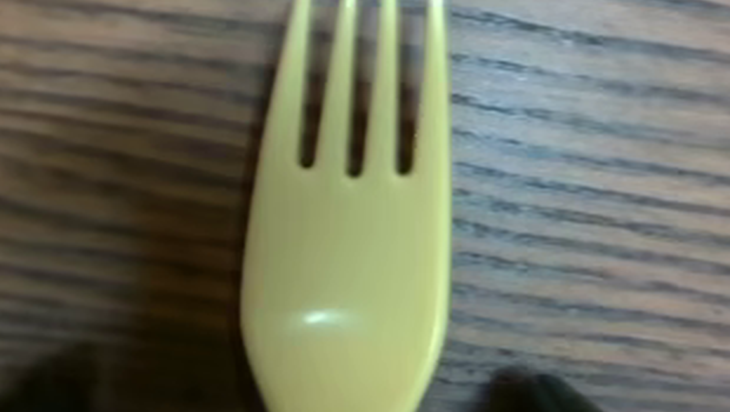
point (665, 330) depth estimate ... 105 mm
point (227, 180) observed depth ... 100 mm
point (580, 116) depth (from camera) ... 104 mm
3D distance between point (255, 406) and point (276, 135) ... 35 mm
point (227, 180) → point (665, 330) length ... 60 mm
